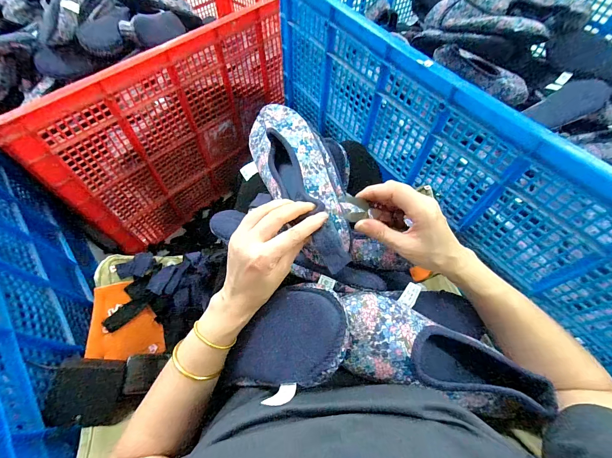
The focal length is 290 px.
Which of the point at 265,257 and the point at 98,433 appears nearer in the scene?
the point at 265,257

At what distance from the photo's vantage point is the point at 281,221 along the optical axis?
29.2 centimetres

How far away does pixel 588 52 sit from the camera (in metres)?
0.827

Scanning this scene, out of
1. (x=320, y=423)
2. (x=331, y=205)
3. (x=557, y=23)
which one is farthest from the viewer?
(x=557, y=23)

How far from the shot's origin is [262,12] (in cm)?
80.0

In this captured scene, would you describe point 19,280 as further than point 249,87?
No

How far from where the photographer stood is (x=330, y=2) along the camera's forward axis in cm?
55.8

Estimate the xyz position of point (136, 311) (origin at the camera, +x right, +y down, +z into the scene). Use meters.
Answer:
(-0.280, 0.137, 0.478)

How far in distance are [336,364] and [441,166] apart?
1.411ft

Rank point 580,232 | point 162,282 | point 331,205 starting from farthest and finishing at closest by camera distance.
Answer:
point 162,282, point 580,232, point 331,205

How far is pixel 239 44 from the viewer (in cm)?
79.6

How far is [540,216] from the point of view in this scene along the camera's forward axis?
442 millimetres

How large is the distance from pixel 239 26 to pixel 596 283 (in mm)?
927

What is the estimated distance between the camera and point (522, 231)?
482 millimetres

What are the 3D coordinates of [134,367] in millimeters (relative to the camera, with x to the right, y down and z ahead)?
(-257, 208, 434)

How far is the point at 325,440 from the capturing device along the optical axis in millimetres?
211

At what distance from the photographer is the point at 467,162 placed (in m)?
0.493

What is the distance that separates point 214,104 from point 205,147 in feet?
0.431

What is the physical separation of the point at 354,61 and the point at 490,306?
52.0 cm

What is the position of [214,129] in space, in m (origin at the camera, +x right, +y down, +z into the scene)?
(-0.279, -0.305, 0.882)

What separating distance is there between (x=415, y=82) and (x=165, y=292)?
55.6 centimetres

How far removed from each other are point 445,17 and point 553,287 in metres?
0.778

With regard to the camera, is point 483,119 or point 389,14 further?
point 389,14
